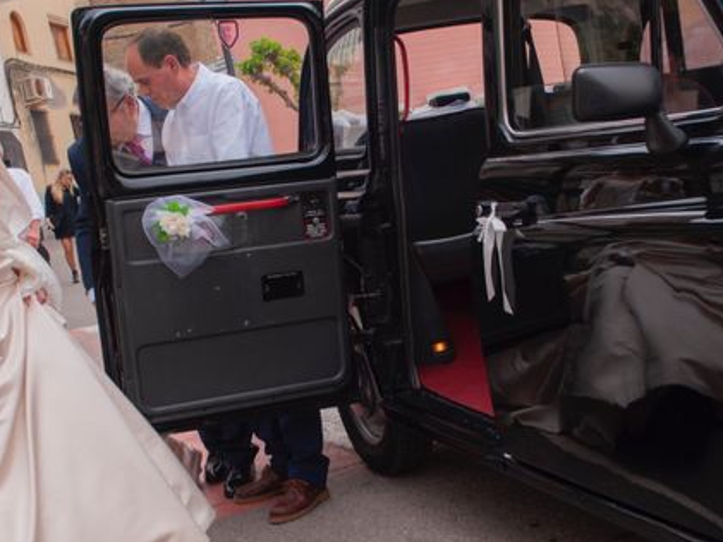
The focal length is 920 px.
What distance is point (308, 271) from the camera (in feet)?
12.0

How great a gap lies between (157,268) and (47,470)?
0.89 metres

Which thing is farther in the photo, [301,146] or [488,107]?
[301,146]

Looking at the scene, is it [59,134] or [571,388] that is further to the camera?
[59,134]

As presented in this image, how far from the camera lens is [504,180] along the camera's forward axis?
301cm

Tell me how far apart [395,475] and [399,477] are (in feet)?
0.06

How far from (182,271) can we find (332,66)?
140 centimetres

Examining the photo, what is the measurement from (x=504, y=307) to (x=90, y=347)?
6.15 m

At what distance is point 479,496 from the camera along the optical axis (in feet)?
13.1

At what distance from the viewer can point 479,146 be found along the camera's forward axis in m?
4.28

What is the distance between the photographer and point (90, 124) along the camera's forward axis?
3.38 meters

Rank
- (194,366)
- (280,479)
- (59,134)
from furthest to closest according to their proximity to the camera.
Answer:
(59,134), (280,479), (194,366)

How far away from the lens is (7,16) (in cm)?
2765

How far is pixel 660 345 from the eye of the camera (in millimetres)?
2327

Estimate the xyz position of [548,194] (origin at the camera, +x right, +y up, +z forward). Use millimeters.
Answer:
(565, 230, 2802)

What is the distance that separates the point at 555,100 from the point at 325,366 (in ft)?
4.79

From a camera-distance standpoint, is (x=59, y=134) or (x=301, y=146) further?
(x=59, y=134)

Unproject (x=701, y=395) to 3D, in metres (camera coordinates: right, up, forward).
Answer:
(0.82, -0.30, 2.23)

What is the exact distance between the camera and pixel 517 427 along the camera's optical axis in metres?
2.99

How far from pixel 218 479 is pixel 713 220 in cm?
309

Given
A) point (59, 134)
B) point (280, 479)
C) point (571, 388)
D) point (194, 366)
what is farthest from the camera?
point (59, 134)

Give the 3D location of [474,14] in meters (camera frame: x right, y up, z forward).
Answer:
(0.48, 1.08, 3.94)

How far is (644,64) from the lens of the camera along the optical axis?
2.35 m
